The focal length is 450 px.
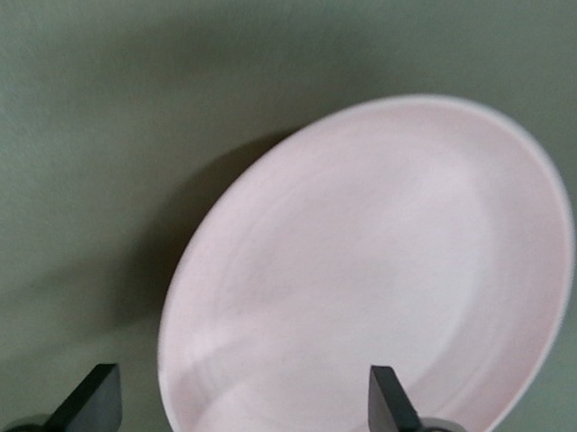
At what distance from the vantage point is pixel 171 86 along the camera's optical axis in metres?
0.167

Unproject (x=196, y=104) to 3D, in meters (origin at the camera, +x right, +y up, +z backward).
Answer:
(-0.035, 0.042, -0.172)

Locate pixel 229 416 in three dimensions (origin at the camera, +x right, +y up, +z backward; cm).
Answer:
(-2.7, -9.0, -20.0)

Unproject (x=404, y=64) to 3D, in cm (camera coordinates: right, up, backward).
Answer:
(5.0, 6.5, -19.7)

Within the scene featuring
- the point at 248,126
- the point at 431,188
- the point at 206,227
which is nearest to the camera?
the point at 206,227

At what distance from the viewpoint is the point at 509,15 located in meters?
0.208

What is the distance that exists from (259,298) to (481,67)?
0.146 meters

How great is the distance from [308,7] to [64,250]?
13.3 cm

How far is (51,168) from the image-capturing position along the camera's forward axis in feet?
0.526

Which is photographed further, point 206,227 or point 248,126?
point 248,126

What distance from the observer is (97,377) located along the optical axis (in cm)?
13.6

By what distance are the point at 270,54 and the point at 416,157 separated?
0.079 meters

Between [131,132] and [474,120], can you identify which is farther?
[474,120]

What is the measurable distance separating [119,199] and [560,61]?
215 millimetres

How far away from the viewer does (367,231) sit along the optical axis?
0.685ft

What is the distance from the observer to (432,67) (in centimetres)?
20.2

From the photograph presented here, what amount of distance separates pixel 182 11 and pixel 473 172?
0.473ft

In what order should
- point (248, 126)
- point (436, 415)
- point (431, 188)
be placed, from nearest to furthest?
point (248, 126), point (431, 188), point (436, 415)

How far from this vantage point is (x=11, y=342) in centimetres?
17.1

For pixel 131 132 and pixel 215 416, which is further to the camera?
pixel 215 416

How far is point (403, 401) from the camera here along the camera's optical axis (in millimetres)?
127

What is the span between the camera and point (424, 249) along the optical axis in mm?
223

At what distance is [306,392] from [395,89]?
0.486 ft
